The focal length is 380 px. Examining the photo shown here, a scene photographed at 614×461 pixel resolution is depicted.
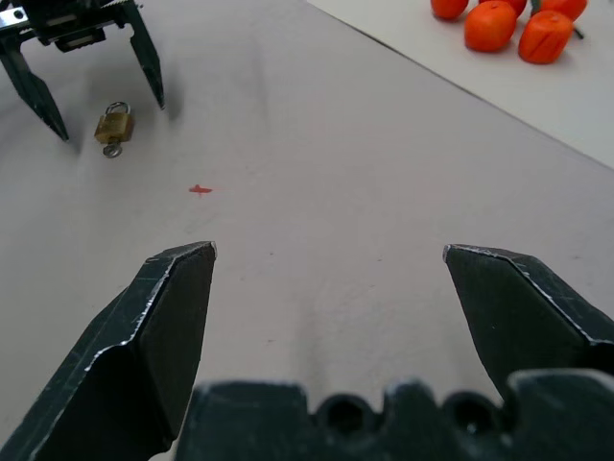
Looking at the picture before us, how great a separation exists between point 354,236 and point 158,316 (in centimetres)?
16.8

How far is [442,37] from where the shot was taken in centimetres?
33.4

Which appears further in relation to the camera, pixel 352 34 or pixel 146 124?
pixel 352 34

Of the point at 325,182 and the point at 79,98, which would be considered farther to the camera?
the point at 79,98

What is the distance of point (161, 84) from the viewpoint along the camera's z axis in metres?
0.28

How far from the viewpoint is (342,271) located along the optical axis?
8.27 inches

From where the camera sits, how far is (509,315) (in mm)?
75

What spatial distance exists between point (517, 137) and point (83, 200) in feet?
0.98

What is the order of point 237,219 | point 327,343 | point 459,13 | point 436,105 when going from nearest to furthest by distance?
1. point 327,343
2. point 237,219
3. point 436,105
4. point 459,13

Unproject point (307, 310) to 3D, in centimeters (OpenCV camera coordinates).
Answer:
(0.1, 4.2, 19.9)

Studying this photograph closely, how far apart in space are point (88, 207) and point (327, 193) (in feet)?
0.51

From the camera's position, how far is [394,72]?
0.31 meters

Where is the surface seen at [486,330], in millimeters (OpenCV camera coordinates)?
(41, 22, 84)

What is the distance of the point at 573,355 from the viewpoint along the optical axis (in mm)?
60

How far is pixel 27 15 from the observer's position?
0.808 ft

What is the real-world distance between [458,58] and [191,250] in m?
0.32

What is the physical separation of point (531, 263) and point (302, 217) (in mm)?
165

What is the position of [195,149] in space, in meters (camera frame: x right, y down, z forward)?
(-0.079, -0.058, 0.270)

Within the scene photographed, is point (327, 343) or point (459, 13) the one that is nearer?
point (327, 343)

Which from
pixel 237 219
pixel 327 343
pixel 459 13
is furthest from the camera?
pixel 459 13

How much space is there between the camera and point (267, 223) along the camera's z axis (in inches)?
9.09

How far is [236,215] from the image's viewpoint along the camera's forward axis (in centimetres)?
23.6

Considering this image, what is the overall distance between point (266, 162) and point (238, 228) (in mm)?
55
